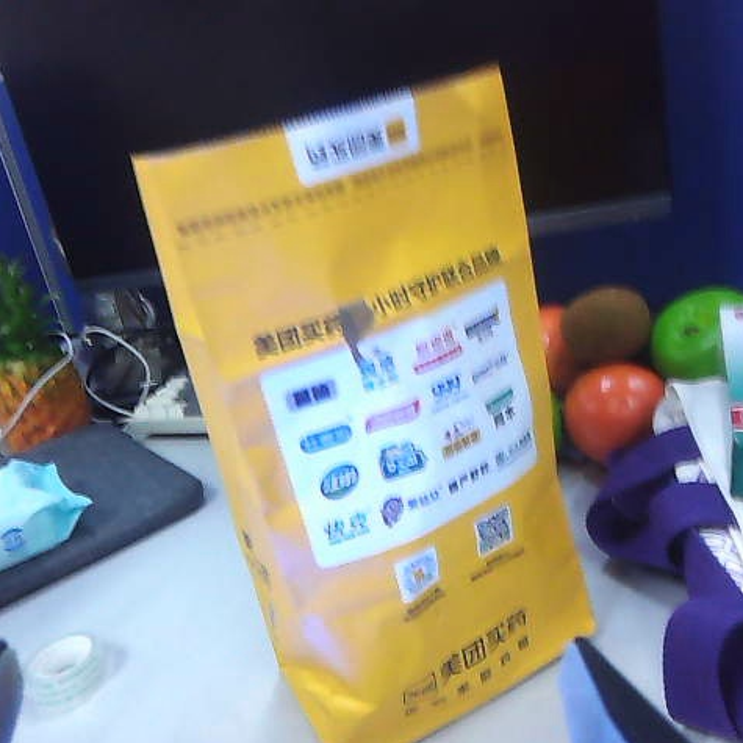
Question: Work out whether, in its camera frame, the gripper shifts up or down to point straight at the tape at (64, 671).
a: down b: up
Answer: a: down

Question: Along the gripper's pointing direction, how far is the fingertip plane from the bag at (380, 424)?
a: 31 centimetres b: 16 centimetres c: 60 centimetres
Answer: b: 16 centimetres

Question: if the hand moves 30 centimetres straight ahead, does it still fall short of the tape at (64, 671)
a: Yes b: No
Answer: b: No

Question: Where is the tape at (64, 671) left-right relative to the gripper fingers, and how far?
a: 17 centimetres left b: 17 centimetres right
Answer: a: 17 centimetres left

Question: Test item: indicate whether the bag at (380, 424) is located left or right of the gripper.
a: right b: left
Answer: a: right

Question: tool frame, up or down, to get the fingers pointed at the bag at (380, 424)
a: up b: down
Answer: b: down

